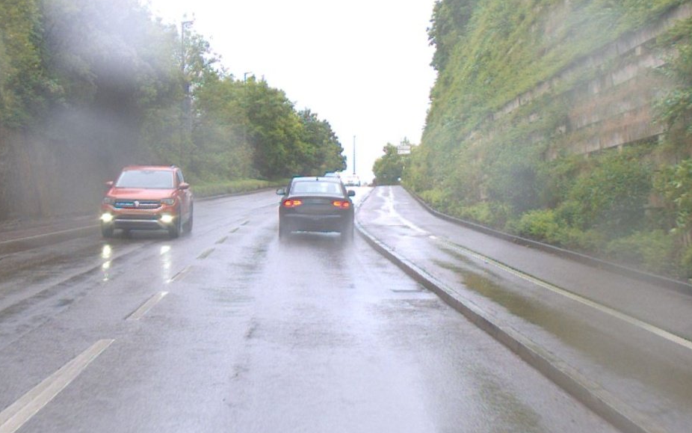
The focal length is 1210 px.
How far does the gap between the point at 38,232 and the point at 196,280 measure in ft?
43.2

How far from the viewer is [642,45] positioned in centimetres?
2247

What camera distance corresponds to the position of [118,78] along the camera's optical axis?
37.2 meters

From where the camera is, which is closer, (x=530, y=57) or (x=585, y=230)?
(x=585, y=230)

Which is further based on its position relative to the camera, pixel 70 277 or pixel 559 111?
pixel 559 111

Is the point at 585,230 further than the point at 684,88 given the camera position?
Yes

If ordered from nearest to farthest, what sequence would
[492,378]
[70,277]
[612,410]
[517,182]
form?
1. [612,410]
2. [492,378]
3. [70,277]
4. [517,182]

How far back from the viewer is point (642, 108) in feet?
70.6

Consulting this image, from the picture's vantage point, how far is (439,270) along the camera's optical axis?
18374 millimetres

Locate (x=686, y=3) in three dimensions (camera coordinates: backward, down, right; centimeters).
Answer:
(-1992, -336, 563)

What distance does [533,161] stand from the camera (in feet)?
85.9

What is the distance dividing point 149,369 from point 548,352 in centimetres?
329

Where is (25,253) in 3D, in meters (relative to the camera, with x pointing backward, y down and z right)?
(-22.14, 0.64, -5.90)

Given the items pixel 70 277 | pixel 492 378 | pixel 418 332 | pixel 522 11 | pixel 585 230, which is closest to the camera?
pixel 492 378

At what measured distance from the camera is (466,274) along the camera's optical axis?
17113 millimetres

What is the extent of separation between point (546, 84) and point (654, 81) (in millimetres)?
9636

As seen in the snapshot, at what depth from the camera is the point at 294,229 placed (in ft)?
89.2

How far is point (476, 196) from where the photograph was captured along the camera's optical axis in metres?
34.0

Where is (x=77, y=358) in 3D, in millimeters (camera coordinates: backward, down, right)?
(-10092, 1126, -2242)

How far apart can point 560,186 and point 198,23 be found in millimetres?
43285

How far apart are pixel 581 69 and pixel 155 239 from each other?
9985 millimetres

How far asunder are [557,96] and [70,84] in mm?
15453

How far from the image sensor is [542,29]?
119 ft
